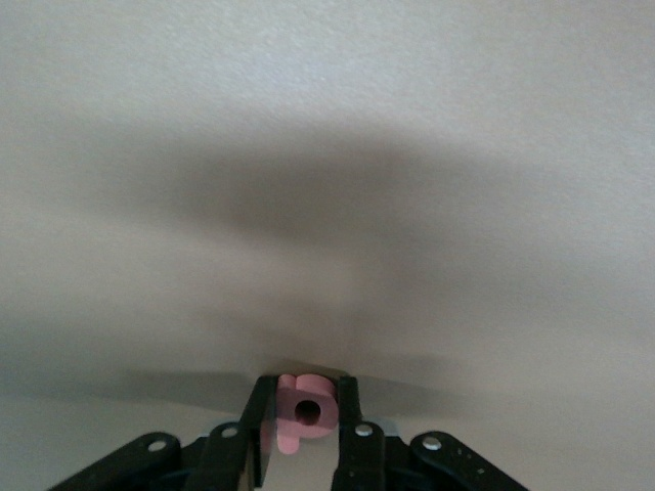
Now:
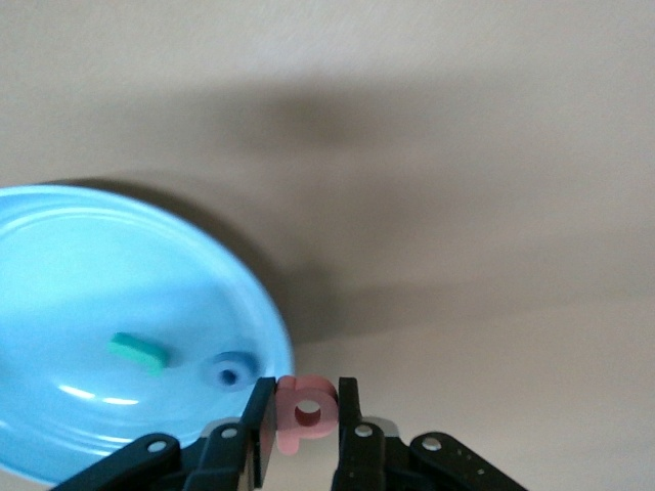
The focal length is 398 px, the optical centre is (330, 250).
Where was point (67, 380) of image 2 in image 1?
out of view
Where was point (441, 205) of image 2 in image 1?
[40, 185]
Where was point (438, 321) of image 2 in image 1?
[25, 364]
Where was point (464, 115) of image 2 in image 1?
[85, 57]
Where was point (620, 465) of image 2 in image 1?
out of view
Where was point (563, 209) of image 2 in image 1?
[228, 263]
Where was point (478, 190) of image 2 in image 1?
[101, 186]
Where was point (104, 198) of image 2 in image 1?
out of view
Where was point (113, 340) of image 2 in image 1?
out of view
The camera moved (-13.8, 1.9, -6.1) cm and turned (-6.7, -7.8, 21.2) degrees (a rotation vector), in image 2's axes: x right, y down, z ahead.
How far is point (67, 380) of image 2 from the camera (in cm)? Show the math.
Same point in image 1: out of view, so can't triangulate
Depth by eye ≈ 23.0 cm
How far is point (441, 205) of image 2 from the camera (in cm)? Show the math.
Same point in image 1: (40, 185)
Lens distortion: small
With the camera's turn undone = (40, 185) rotated by (6.7, 7.8, -21.2) degrees = (101, 238)
Shift in x = 101 − 441 = -340 px
Pixels from centre = 101 − 330 = -229 px
Depth = (focal length × move right − pixels from centre × move ahead) / shift = (398 × (-13.8) − (-229) × (-6.1)) / (-340) = (-5492.4 − 1396.9) / (-340) = -6889.3 / (-340) = 20.3 cm
